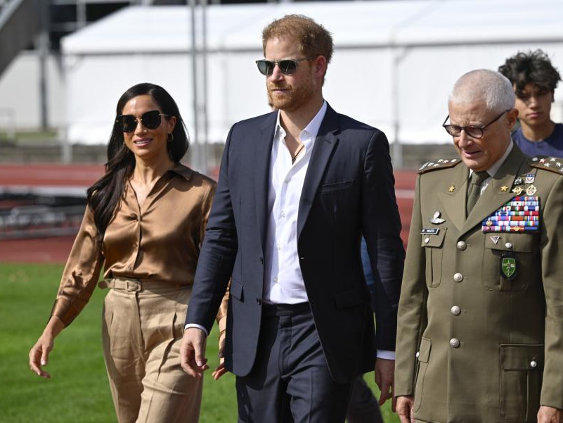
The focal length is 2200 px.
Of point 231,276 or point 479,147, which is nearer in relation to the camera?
point 479,147

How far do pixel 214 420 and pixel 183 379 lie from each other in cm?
489

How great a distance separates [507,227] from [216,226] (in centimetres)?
174

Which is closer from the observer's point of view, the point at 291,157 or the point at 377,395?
the point at 291,157

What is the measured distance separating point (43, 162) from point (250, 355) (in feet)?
210

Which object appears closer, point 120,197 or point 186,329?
point 186,329

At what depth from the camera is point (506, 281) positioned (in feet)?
23.5

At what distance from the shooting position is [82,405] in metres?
15.2

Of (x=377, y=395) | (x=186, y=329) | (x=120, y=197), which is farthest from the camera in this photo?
(x=377, y=395)

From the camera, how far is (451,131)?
7317 millimetres

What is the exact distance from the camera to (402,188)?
51.5 metres

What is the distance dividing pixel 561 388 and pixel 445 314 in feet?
1.97

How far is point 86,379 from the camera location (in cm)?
1681

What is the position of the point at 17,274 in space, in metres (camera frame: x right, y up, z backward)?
(-3.45, -0.82, -28.81)

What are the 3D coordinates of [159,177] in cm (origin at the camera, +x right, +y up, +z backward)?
(-56, 16, -1006)

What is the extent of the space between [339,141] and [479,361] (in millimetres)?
1253

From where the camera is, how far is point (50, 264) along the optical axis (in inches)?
1221

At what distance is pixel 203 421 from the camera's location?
558 inches

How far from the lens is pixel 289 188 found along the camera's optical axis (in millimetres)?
8203

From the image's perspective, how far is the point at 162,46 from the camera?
66.8 meters

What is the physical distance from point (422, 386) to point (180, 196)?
8.55 ft

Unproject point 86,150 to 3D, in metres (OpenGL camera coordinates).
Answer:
(-6.10, 1.92, -68.86)

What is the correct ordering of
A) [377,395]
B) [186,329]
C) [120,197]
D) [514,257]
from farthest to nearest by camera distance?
[377,395], [120,197], [186,329], [514,257]
